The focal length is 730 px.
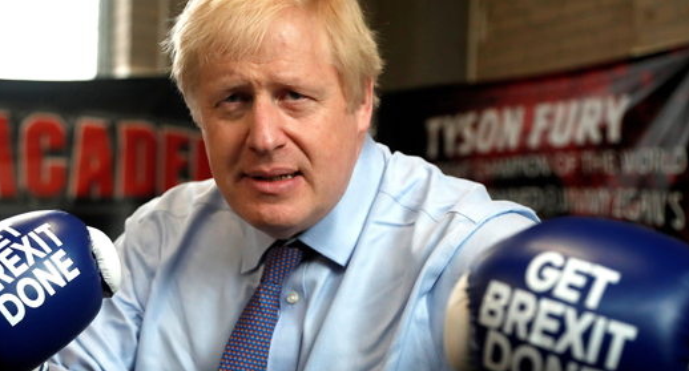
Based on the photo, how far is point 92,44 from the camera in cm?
395

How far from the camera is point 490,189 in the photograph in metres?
3.12

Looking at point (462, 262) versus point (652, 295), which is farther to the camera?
point (462, 262)

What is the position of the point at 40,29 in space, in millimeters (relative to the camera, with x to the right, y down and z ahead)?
(-1555, -796, 3685)

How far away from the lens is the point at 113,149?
2830 mm

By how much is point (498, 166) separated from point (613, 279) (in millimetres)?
2383

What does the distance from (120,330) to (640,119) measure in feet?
6.53

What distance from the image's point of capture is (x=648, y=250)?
2.52 ft

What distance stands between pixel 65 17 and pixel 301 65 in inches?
123

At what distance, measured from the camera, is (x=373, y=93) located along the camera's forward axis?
53.9 inches

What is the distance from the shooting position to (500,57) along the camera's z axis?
4.15m

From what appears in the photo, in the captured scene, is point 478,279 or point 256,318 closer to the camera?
point 478,279

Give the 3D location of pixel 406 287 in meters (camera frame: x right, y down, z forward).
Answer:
(0.10, 0.16, 1.14)

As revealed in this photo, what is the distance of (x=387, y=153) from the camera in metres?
1.42

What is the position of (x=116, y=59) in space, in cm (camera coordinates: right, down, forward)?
(-125, -69, 396)

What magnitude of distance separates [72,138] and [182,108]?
1.54ft

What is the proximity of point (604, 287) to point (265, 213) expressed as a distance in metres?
0.60

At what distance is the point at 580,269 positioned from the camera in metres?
0.75

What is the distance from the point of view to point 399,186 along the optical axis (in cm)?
133

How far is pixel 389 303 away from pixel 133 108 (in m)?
2.04

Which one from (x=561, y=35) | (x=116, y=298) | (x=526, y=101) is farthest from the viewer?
(x=561, y=35)

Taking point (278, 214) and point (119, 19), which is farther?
point (119, 19)

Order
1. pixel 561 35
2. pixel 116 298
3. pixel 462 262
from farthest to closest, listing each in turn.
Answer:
pixel 561 35 → pixel 116 298 → pixel 462 262
